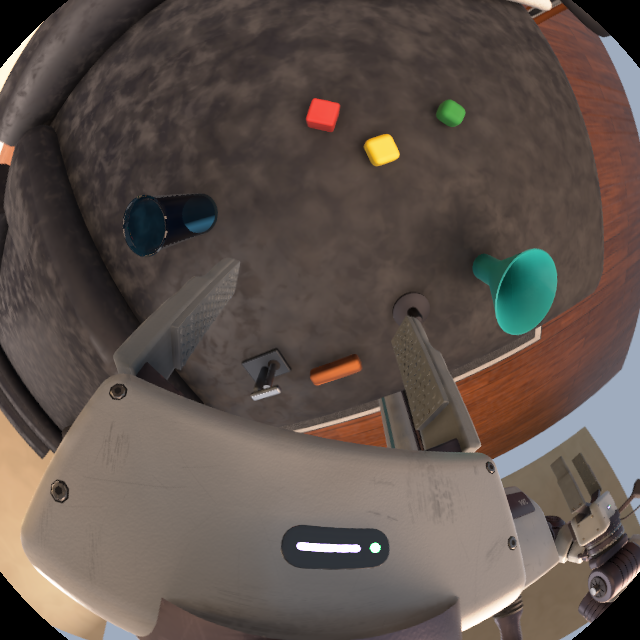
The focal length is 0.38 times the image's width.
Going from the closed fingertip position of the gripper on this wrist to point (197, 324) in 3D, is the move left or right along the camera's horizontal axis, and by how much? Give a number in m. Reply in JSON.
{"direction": "left", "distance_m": 0.051}

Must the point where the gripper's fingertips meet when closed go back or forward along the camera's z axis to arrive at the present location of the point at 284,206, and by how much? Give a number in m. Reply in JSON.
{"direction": "forward", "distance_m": 0.153}

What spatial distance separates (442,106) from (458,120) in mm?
27

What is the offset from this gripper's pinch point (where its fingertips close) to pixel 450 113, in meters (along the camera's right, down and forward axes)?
(0.163, -0.249, 0.052)

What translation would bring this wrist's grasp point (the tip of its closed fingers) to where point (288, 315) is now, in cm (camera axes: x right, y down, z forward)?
(-4.9, 0.3, 22.9)

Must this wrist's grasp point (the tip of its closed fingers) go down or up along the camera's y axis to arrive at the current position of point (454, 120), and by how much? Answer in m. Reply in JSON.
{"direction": "up", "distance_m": 0.243}

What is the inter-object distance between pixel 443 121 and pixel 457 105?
3.3 centimetres

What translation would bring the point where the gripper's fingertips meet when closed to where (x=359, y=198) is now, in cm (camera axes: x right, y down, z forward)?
(5.1, -14.9, 14.5)

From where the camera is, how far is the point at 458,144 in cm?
24.1

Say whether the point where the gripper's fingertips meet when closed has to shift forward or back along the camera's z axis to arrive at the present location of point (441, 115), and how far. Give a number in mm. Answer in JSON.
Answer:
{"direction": "forward", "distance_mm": 63}

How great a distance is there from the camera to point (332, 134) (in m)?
0.251

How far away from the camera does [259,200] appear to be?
296 mm

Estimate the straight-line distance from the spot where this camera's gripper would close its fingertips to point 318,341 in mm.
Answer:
253

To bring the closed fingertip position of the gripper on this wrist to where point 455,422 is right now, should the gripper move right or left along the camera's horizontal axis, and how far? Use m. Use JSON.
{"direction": "right", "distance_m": 0.053}

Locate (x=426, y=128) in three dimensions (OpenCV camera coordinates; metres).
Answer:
(0.143, -0.257, 0.236)

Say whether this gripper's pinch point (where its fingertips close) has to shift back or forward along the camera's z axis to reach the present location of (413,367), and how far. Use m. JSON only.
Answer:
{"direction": "back", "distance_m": 0.025}

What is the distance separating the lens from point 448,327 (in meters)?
0.375

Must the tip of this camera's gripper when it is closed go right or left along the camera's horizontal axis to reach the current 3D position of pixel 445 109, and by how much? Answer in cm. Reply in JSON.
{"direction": "right", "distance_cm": 15.6}

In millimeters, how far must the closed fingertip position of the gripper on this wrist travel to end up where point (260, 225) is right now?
220
